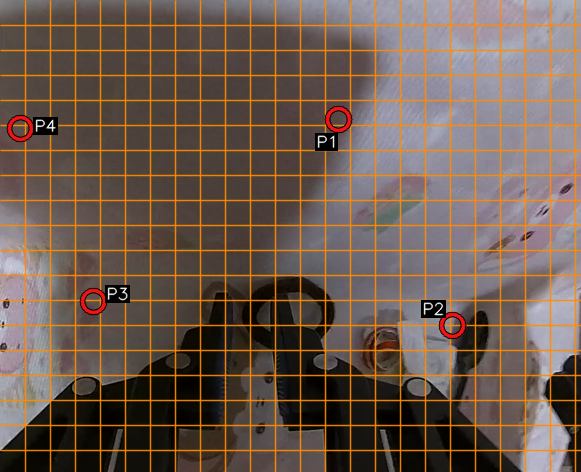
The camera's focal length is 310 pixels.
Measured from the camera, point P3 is 11.2 cm away.
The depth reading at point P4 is 3.7 cm.
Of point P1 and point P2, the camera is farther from point P2.
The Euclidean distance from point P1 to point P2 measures 16.3 cm.
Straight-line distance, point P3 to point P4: 9.7 cm.
